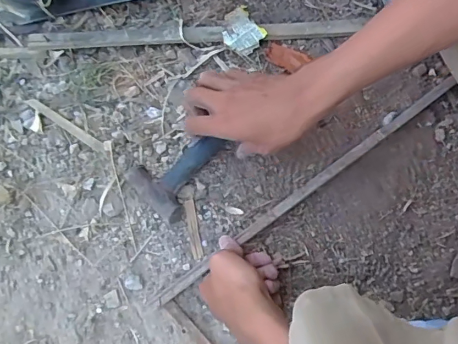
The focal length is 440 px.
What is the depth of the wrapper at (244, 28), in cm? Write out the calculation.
Opposite edges: (226, 14), (257, 48)
Physical size: about 6.4 cm
Size in pixels = sqrt((257 - 226)^2 + (48 - 14)^2) = 46 px
Depth = focal length * physical size / size in pixels = 440 * 6.4 / 46 = 61.2 cm
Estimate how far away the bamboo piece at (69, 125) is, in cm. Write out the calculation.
Opposite edges: (28, 100), (105, 151)
Physical size: about 12.4 cm
Size in pixels = sqrt((105 - 28)^2 + (151 - 100)^2) = 92 px
Depth = focal length * physical size / size in pixels = 440 * 12.4 / 92 = 59.3 cm
